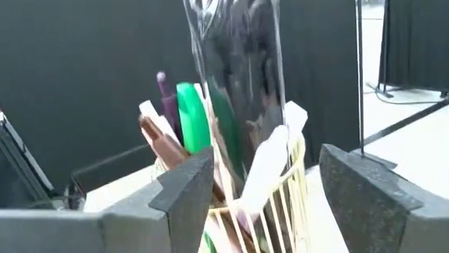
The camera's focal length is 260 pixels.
Query: Would the gripper still be short of the tall shiny packet at pixel (236,60) after advancing 0.3 inches in the direction it points?
Result: yep
